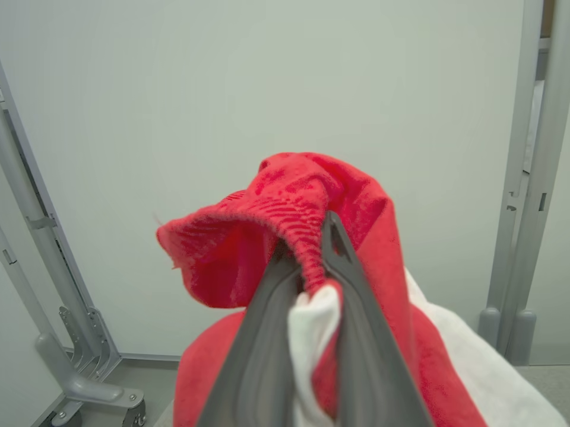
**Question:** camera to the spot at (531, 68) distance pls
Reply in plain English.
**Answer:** The camera is 41.4 cm from the spot at (531, 68).

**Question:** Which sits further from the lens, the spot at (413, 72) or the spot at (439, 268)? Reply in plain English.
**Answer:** The spot at (439, 268), by depth.

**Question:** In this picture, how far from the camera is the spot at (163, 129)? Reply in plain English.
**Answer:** Roughly 57.7 cm from the viewpoint.

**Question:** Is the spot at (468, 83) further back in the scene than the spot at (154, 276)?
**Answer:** nope

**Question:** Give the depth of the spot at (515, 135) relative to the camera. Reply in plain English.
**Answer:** The depth is 45.3 cm.

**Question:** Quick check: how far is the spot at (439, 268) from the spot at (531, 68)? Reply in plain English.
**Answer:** Approximately 38.3 cm.

